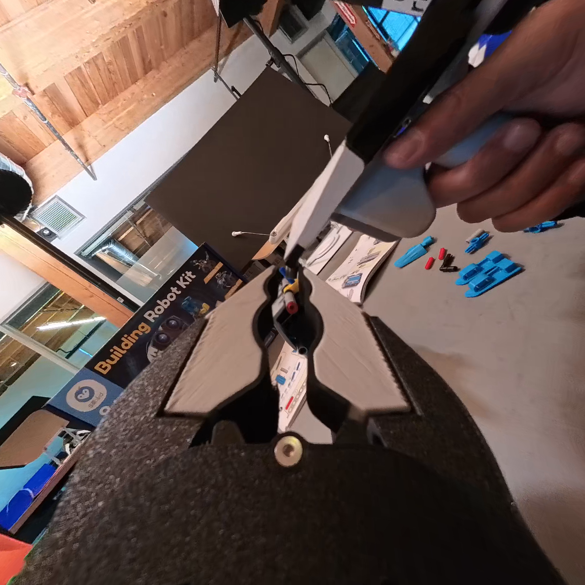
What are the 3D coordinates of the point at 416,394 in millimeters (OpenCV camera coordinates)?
(34, 28, 67)

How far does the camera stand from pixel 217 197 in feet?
1.795

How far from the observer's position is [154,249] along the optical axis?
3.889 meters

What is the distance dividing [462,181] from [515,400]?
12.1cm

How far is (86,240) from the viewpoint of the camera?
3.259 meters

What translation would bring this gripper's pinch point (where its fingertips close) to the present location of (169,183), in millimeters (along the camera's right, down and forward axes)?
(-280, -233, 406)

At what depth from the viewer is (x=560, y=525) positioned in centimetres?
9.6

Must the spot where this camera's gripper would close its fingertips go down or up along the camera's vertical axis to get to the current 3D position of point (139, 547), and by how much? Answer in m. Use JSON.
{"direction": "down", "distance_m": 0.056}

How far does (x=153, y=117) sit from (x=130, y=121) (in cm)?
31.8

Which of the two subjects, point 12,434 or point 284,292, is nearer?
point 284,292

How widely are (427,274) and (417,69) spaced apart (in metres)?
0.206

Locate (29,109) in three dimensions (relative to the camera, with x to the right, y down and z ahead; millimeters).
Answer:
(-2742, -1907, 2558)

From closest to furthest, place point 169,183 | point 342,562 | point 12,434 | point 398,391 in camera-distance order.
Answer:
point 342,562 → point 398,391 → point 169,183 → point 12,434

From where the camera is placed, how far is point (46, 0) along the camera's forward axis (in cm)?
213.0

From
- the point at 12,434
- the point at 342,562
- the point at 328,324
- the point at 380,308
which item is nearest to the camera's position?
the point at 342,562

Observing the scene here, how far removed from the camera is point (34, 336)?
3.712 m

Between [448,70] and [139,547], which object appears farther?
[448,70]

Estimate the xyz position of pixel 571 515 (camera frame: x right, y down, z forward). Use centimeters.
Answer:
(10.9, 8.7, 9.6)

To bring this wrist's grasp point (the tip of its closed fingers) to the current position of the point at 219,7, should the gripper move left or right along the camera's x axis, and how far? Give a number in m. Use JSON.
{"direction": "left", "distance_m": 0.191}

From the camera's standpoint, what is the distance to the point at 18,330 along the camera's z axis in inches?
120.47

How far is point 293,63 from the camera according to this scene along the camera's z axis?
4316mm

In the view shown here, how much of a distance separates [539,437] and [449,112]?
0.153m

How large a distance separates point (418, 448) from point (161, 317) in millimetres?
425

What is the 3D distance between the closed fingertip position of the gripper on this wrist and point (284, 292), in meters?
0.047

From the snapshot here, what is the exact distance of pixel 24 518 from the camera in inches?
52.81

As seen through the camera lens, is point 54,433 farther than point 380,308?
Yes

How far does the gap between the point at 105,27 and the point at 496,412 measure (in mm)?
3822
